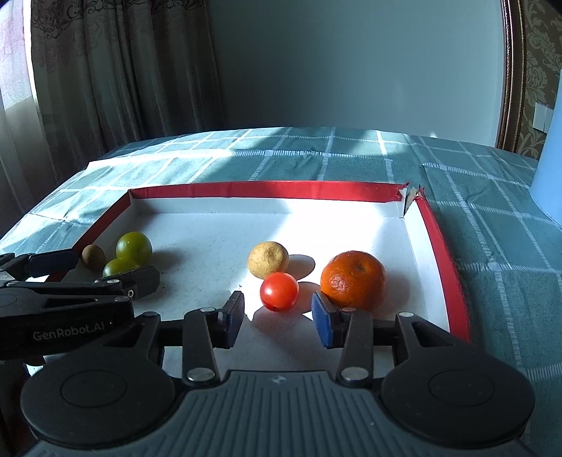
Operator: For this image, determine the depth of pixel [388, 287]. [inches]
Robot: Roughly 7.1 in.
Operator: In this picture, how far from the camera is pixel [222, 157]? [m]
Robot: It's 0.411 m away.
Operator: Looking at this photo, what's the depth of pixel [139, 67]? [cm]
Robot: Roughly 74.6 cm from the viewpoint.
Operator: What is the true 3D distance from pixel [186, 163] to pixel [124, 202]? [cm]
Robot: About 16.2 cm.
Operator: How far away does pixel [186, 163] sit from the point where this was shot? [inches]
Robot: Around 16.2 in.
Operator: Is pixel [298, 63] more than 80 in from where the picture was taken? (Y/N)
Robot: N
